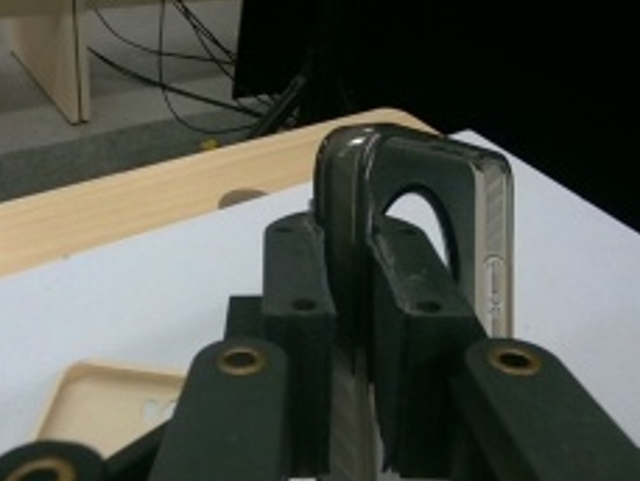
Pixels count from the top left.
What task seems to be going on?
Gripping a phone case

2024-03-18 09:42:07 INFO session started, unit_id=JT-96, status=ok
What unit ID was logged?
The logged unit ID is JT-96.

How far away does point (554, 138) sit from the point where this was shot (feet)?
3.7

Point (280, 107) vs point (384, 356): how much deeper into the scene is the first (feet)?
4.7

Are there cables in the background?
Yes, dark cables

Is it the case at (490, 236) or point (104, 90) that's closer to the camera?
case at (490, 236)

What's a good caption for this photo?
Black gripper at a white-topped table

